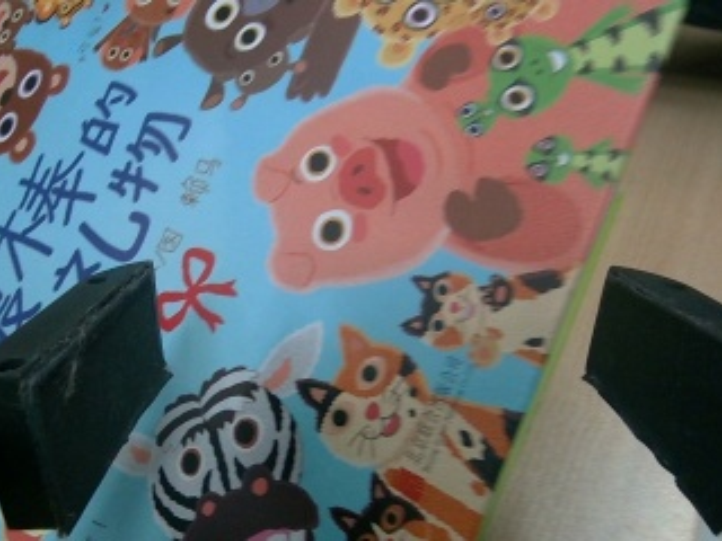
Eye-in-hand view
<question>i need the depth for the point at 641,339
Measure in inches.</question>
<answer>3.3in</answer>
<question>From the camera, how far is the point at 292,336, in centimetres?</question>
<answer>12.5cm</answer>
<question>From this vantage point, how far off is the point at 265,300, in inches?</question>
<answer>5.1in</answer>
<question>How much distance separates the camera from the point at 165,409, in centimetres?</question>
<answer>12.7cm</answer>
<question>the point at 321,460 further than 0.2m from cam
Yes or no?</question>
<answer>no</answer>
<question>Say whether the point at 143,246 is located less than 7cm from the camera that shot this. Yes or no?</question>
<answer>no</answer>
